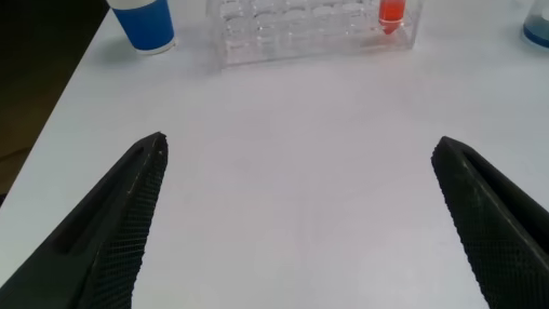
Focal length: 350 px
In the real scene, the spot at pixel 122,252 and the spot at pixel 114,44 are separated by 494 millimeters, point to point.
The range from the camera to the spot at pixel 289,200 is 299 millimeters.
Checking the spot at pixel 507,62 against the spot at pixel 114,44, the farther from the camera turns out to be the spot at pixel 114,44.
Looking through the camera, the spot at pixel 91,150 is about 362 millimeters away.
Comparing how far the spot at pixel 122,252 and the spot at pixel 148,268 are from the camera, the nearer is the spot at pixel 122,252.
